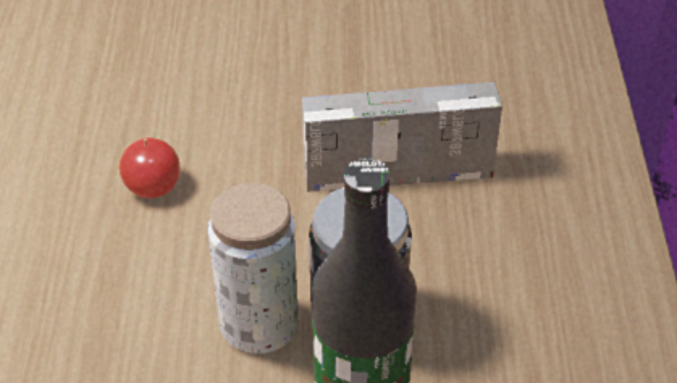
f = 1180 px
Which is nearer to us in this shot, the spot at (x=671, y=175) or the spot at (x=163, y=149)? spot at (x=163, y=149)
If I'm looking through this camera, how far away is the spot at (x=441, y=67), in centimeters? 133.4
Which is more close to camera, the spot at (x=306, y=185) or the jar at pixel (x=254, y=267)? jar at pixel (x=254, y=267)
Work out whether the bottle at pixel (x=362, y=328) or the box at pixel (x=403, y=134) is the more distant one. box
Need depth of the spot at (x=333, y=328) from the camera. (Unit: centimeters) 85.0
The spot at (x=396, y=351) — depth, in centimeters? 87.0
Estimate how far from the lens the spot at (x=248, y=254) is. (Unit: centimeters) 95.4
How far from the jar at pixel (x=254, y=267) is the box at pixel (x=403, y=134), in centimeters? 26.0
